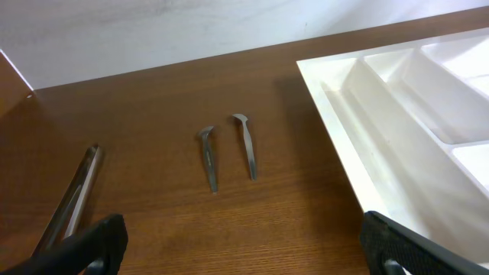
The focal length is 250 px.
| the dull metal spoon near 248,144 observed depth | 13.3 in |
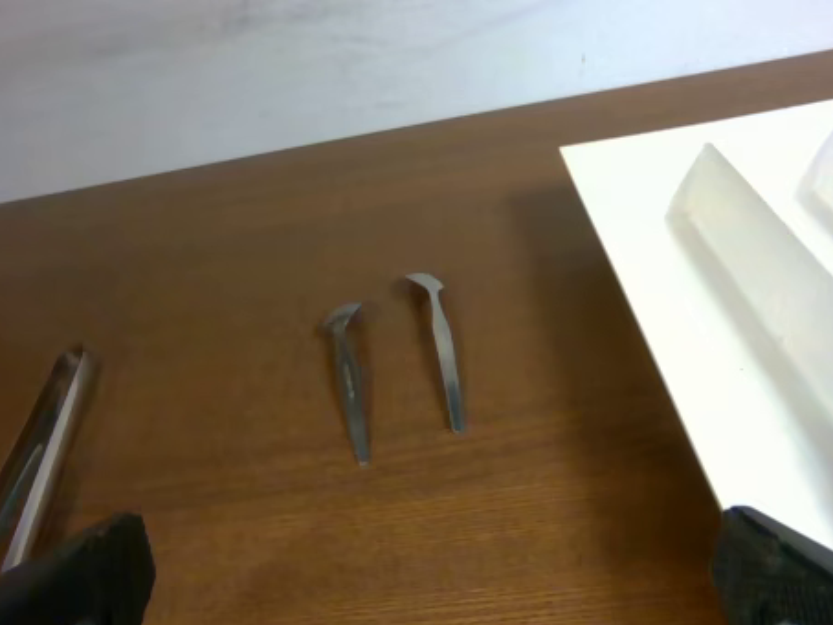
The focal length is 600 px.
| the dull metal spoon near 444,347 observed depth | 13.3 in |
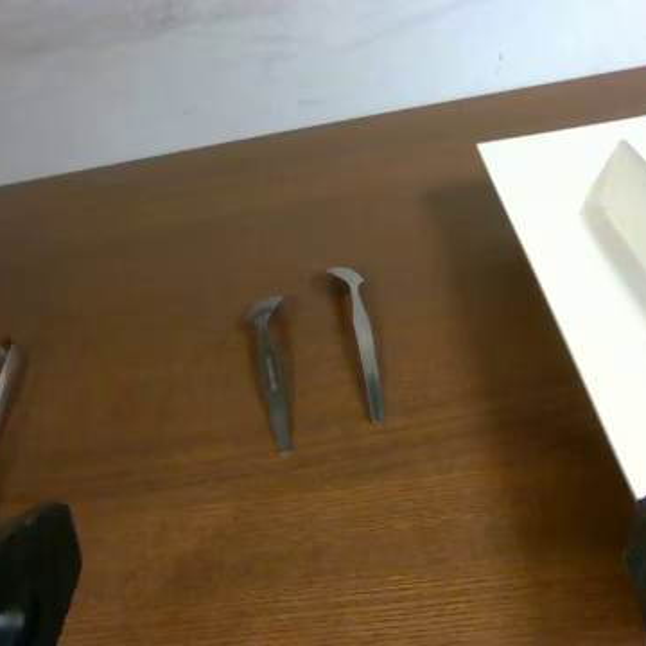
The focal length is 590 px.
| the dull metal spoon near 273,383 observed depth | 12.9 in |
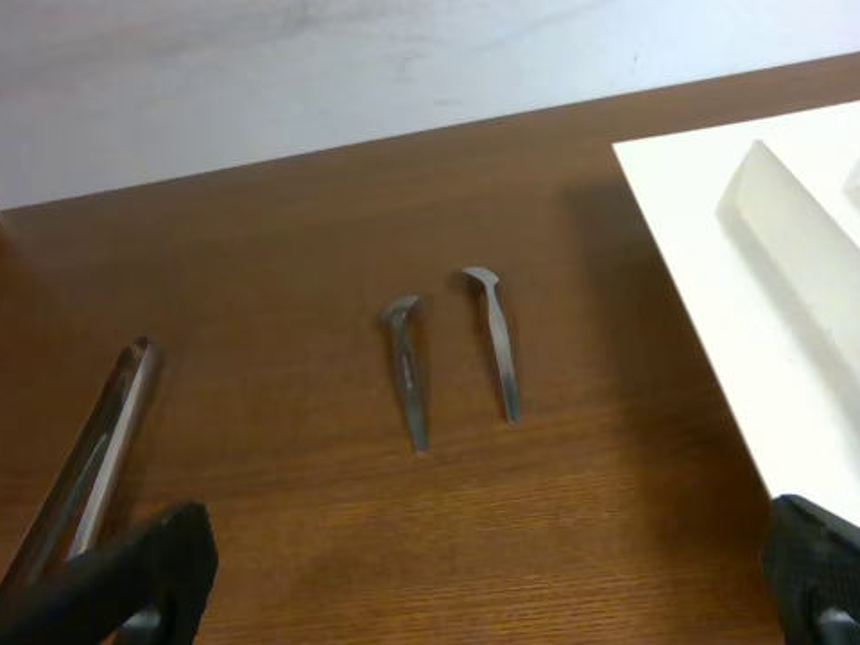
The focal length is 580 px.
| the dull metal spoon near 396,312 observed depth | 14.7 in |
